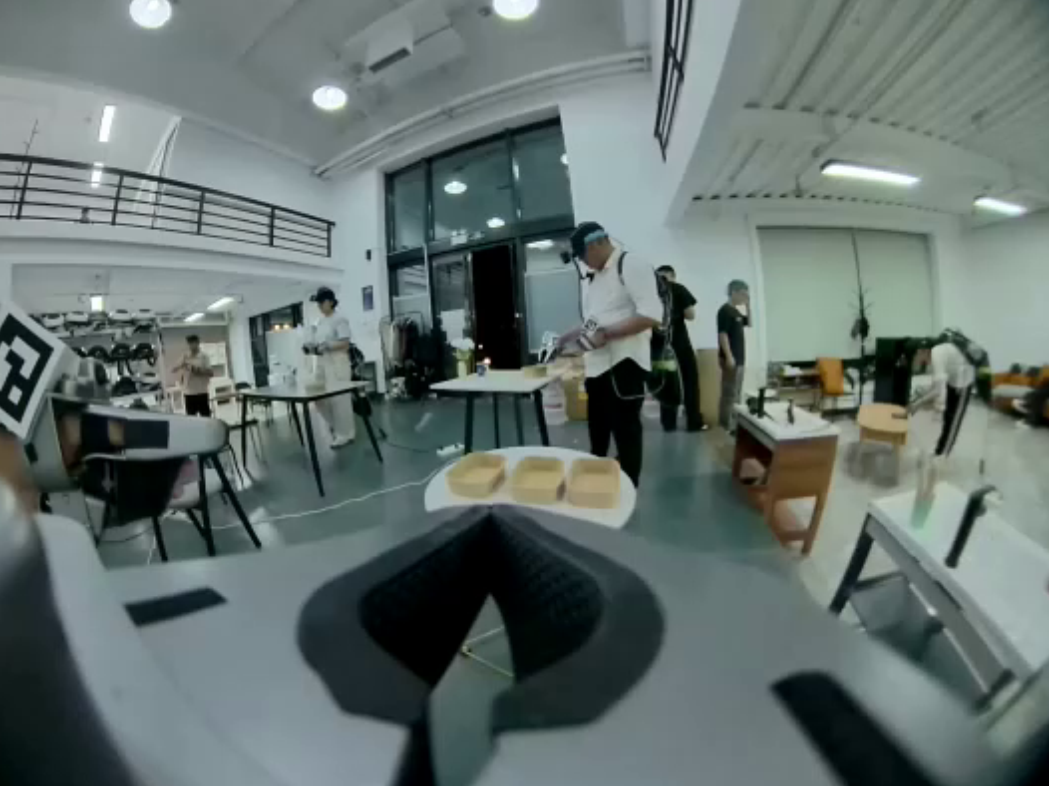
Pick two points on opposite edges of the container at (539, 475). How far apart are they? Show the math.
Physical size: about 12.7 cm
Opposite edges: (511, 480), (563, 480)
Size in pixels = 563 - 511 = 52 px
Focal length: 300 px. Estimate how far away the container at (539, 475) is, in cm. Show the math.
Distance = focal length * physical size / size in pixels = 300 * 12.7 / 52 = 73.3 cm
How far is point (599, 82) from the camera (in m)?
3.479
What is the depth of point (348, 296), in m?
5.332
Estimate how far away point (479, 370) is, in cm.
215.2
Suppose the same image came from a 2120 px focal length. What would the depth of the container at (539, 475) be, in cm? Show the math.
Distance = focal length * physical size / size in pixels = 2120 * 12.7 / 52 = 517.8 cm
